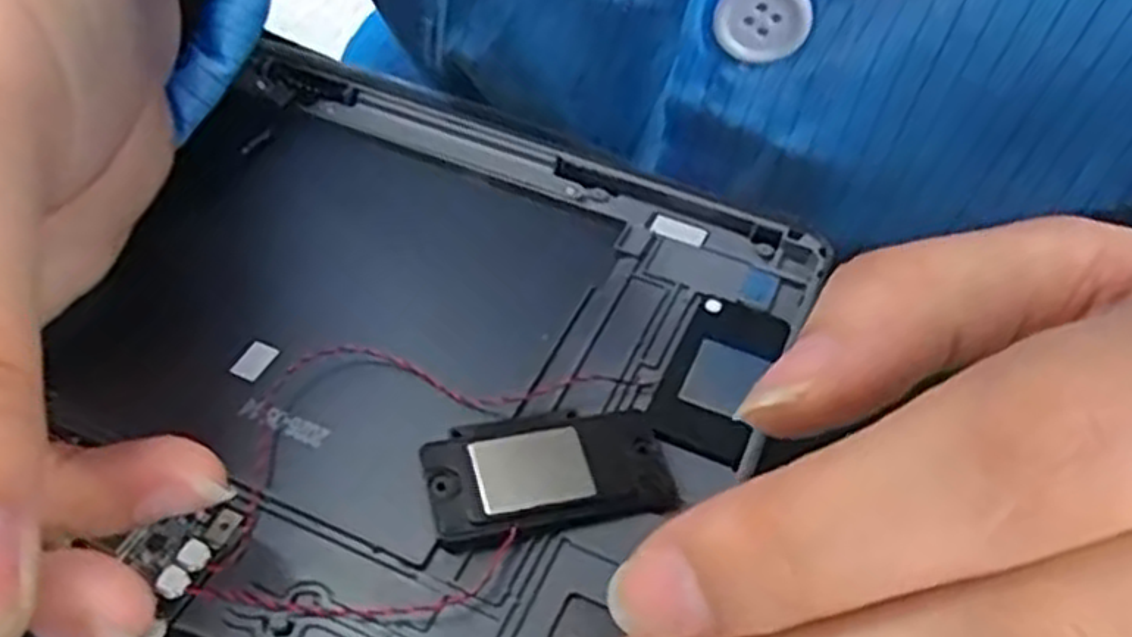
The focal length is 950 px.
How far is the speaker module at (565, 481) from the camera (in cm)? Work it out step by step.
Endpoints: (428, 497), (663, 452)
Actual size ≈ 3.9 cm
Apparent size = sqrt((663 - 428)^2 + (497 - 452)^2) = 239 px
Depth = focal length * actual size / apparent size = 950 * 3.9 / 239 = 15.5 cm
